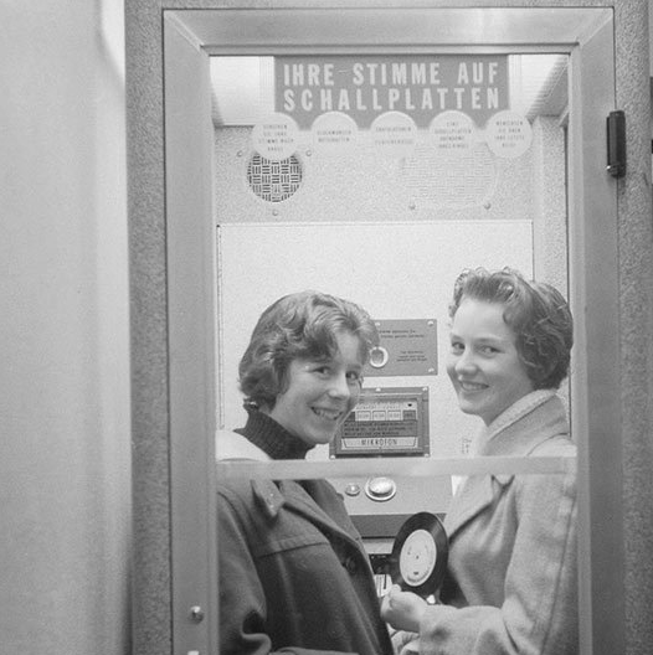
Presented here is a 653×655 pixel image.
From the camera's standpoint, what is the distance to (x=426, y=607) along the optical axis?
83.0 inches

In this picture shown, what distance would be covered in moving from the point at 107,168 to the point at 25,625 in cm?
104

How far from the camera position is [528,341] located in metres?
2.15

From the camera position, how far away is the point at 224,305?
2.18m

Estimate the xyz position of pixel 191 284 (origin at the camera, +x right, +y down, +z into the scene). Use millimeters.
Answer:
(-243, -76, 2149)

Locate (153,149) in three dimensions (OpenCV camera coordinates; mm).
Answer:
(-311, -319, 2170)

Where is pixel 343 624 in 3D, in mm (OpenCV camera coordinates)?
(30, 546, 2104)

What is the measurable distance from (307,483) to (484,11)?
3.04ft

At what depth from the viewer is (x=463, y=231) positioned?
2176mm

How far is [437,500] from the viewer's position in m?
2.13

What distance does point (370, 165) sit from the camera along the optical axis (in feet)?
7.19

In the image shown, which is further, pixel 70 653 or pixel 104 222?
pixel 104 222

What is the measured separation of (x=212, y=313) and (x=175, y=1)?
571 mm

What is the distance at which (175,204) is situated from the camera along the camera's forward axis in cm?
216

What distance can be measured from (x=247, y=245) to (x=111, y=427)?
1.61 feet

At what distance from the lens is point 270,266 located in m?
2.19

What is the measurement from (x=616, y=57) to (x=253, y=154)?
69 centimetres

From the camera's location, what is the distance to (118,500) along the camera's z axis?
2.39m

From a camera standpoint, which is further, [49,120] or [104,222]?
[104,222]

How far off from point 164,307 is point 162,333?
5 cm
